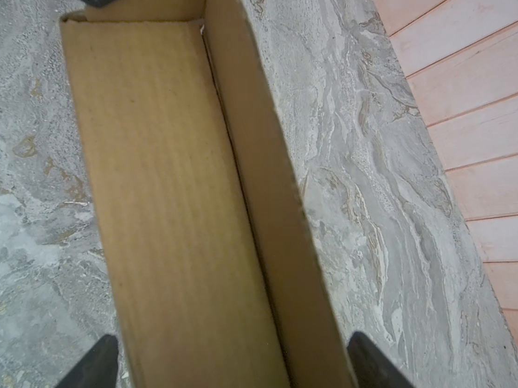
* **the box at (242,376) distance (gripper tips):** 1.6 cm
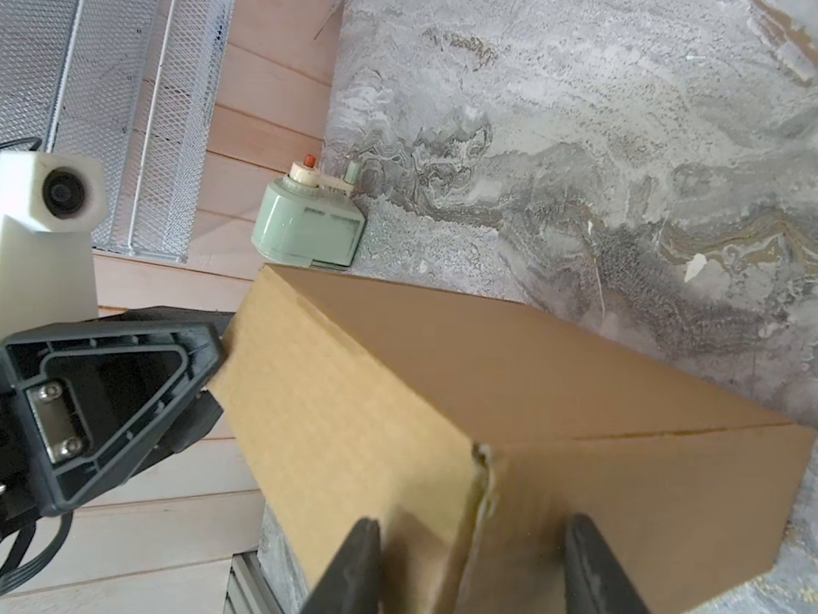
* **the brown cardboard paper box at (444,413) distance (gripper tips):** 2.3 cm
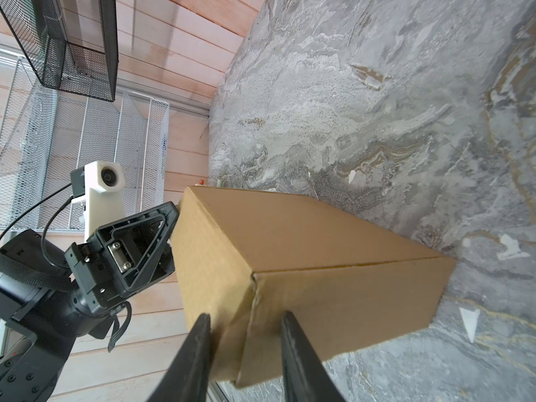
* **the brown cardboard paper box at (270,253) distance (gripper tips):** 3.1 cm
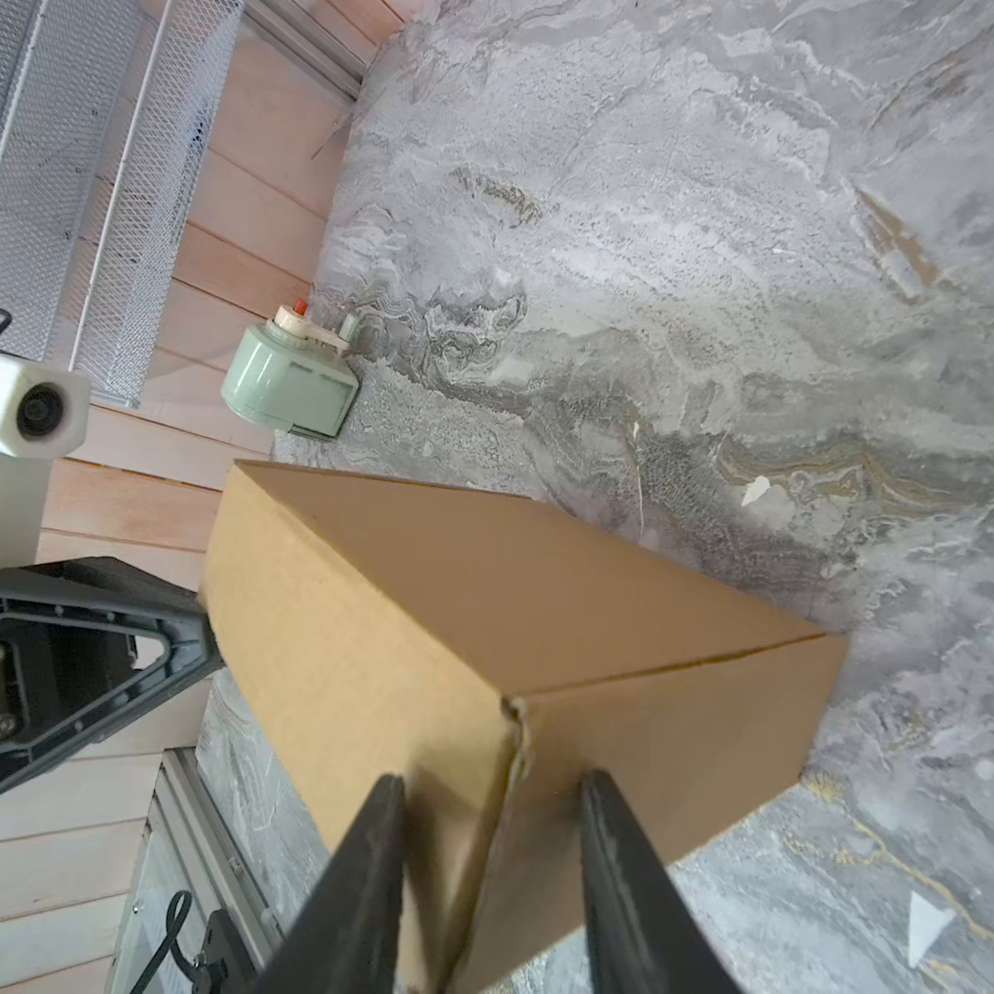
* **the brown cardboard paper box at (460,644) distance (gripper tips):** 2.5 cm
